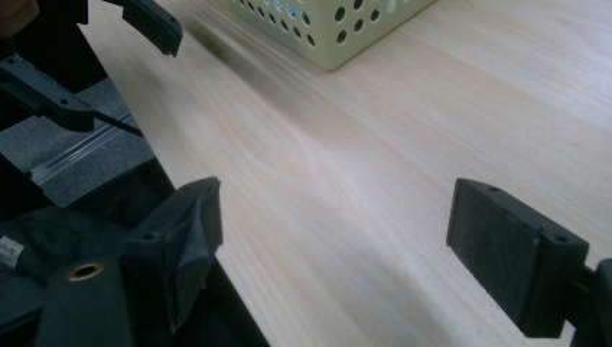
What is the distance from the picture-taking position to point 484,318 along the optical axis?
0.12 metres

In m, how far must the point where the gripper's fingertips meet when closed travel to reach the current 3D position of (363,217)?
0.05

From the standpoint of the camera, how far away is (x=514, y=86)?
18.3 cm

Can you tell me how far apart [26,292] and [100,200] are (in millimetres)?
193

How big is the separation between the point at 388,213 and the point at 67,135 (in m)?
1.48

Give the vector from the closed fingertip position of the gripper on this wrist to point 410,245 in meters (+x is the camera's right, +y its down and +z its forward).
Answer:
(0.040, 0.026, 0.032)

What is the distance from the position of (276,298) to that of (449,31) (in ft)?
0.69

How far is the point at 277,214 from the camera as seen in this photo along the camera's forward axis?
0.17 meters

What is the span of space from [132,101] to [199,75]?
57 millimetres

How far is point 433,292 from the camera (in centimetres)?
13.1

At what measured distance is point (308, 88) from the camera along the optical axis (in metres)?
0.21

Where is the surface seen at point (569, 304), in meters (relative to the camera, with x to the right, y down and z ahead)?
(0.054, 0.027, 0.064)

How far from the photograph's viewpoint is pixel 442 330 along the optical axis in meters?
0.12

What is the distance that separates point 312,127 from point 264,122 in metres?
0.03

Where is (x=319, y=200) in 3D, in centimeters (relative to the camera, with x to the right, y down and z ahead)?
(0.8, 1.4, 16.6)

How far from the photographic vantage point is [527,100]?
176mm

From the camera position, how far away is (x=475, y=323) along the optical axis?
0.12 meters

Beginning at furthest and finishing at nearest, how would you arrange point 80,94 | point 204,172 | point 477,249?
point 80,94
point 204,172
point 477,249

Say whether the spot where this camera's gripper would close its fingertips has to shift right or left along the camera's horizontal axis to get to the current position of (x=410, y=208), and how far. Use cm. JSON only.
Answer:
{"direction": "right", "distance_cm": 4.3}

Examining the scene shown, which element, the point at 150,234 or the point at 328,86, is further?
the point at 328,86

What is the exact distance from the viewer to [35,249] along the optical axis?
0.28 metres

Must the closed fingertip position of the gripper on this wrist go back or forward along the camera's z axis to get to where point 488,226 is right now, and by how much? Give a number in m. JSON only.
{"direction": "back", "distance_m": 0.032}

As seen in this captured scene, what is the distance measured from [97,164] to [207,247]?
4.148ft

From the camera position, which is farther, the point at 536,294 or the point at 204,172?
the point at 204,172

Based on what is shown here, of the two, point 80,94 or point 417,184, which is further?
point 80,94

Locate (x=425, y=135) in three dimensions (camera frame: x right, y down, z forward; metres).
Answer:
(0.067, -0.021, 0.175)

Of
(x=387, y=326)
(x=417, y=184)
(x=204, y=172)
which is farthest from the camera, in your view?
(x=204, y=172)
